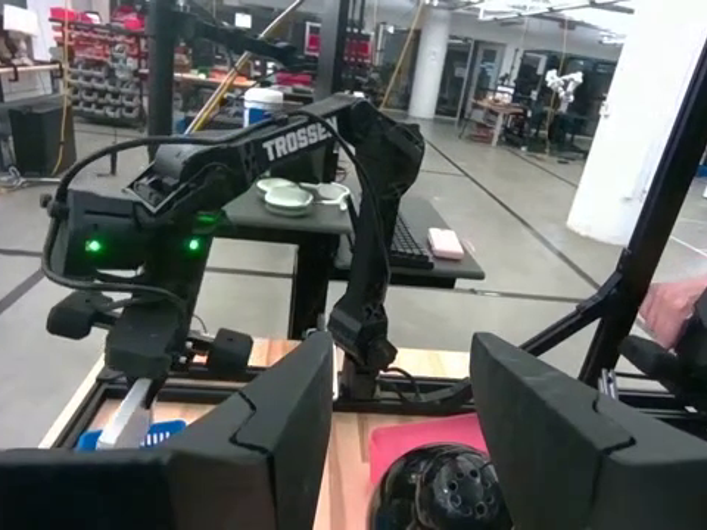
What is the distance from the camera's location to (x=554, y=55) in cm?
543.6

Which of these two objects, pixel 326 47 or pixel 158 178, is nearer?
pixel 158 178

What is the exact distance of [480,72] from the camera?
5584 millimetres

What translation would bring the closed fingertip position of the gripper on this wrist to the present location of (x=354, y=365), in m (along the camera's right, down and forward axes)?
(-0.011, 0.128, 0.588)

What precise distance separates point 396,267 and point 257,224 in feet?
1.03

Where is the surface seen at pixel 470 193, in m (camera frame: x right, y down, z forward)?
(1.216, -0.742, 4.947)

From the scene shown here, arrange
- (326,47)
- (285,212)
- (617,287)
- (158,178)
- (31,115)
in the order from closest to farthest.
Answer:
(158,178) < (617,287) < (326,47) < (285,212) < (31,115)

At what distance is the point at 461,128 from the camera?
5.89 meters

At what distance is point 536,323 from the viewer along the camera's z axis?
2.68 meters

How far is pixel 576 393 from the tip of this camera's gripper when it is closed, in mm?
43

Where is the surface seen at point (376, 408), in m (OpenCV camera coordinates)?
(0.034, 0.213, 0.704)

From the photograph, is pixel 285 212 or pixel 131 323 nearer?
pixel 131 323

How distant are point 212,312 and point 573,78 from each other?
5087mm

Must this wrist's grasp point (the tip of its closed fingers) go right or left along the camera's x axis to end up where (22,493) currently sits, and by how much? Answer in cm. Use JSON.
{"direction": "left", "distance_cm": 3.6}

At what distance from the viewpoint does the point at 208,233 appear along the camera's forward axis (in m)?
0.43

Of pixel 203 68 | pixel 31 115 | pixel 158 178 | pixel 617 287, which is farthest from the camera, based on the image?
pixel 203 68

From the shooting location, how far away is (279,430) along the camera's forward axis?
0.204ft

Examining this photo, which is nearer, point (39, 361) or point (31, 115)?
point (39, 361)

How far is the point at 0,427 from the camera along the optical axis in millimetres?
1602

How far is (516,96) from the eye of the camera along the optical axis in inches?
224.70

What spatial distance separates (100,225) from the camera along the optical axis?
0.38 m

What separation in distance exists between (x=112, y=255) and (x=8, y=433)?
5.341 ft

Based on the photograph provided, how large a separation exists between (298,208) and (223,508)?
1003 mm

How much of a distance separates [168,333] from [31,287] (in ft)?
8.11

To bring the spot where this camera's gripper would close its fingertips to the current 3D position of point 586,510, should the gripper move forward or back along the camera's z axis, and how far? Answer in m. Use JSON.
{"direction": "back", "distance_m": 0.049}

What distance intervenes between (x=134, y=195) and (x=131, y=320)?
0.11 meters

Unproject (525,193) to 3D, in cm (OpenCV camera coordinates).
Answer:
(183.6, -76.4, 507.7)
